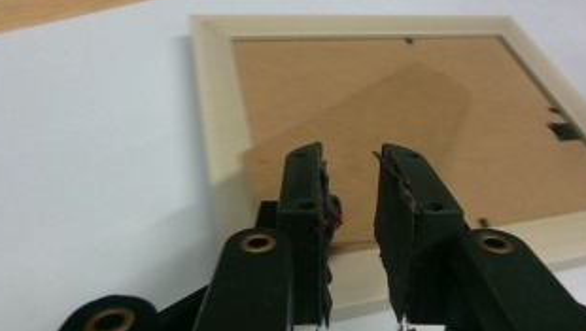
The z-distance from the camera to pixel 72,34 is 11 inches.
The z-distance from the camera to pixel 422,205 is 3 inches.
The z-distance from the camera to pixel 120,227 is 8 inches.
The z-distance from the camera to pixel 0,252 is 7 inches.
